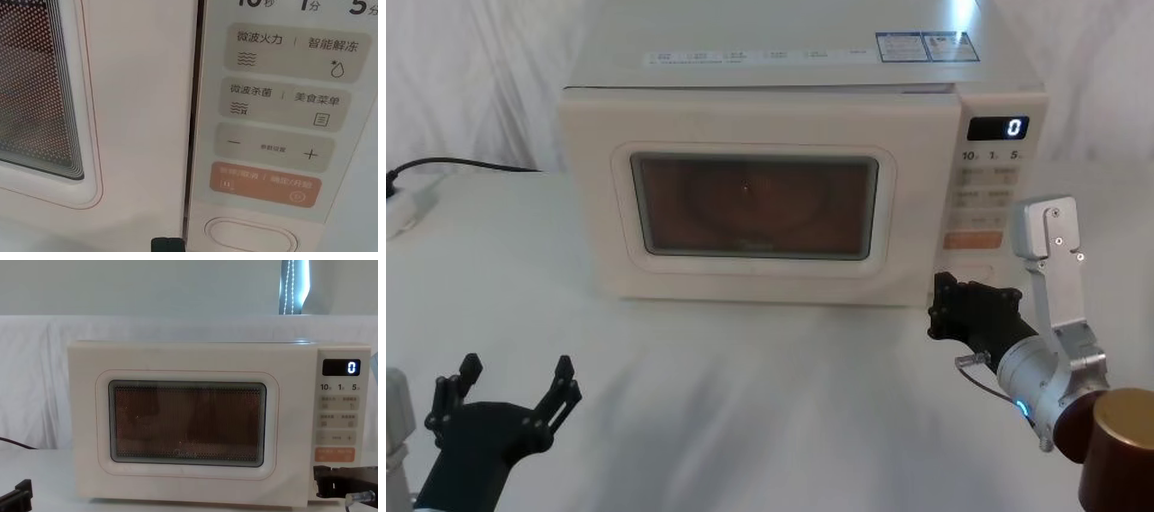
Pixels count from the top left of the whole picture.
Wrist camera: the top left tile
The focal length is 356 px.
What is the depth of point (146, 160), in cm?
18.1
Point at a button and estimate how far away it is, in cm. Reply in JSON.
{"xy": [251, 237], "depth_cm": 22.2}
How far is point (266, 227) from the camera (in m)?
0.214
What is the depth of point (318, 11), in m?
0.141
